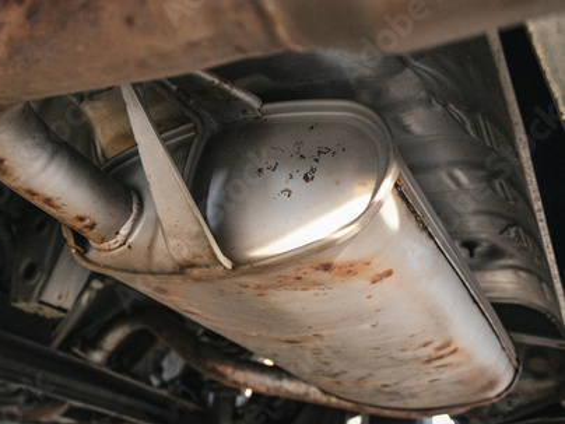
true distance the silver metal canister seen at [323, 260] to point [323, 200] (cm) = 5.5
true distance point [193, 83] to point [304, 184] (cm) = 13.9
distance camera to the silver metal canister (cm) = 99.1
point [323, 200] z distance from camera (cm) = 98.6
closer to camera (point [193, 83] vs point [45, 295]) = point [193, 83]
